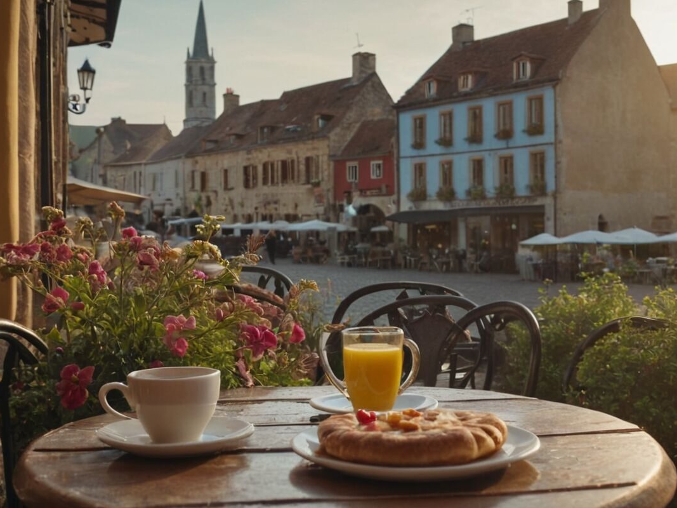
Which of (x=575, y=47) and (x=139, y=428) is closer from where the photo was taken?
(x=139, y=428)

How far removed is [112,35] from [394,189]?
26.2m

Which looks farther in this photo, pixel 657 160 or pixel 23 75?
pixel 657 160

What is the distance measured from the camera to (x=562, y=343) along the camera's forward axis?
514 cm

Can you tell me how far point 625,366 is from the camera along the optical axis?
3.43m

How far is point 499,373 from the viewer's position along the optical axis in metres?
6.02

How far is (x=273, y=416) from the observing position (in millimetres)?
2168

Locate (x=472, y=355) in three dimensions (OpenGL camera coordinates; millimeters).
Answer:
(818, -619, -5378)

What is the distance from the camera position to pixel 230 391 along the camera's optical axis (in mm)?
2552

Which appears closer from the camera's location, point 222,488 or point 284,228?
point 222,488

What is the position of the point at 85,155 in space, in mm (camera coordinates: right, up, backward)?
(-20201, 7823, -70527)

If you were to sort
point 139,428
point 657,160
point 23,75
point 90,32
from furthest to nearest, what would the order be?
1. point 657,160
2. point 90,32
3. point 23,75
4. point 139,428

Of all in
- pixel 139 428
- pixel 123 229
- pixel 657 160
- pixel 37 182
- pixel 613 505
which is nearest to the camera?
pixel 613 505

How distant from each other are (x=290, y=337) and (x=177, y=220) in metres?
40.6

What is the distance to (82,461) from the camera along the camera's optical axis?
170cm

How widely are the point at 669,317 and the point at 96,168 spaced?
6804 centimetres

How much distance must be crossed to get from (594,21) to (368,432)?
34.3 m

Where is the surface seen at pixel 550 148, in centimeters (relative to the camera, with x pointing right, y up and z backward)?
(766, 380, -3177)

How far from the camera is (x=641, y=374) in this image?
3.42 meters

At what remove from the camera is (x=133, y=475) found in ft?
5.27

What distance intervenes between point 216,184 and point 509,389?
45521 millimetres

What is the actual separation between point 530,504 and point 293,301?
1.28 m

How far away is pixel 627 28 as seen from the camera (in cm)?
3435
